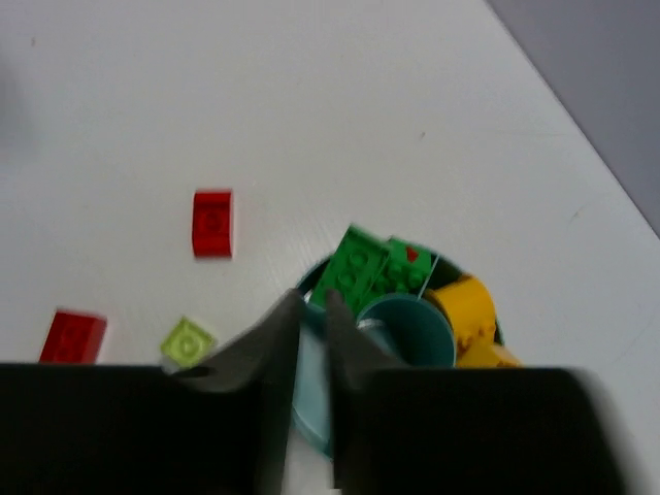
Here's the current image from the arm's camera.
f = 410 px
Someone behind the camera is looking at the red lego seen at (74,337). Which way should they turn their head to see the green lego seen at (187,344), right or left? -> Right.
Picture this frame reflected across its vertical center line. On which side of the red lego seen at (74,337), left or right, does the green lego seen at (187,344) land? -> Left.
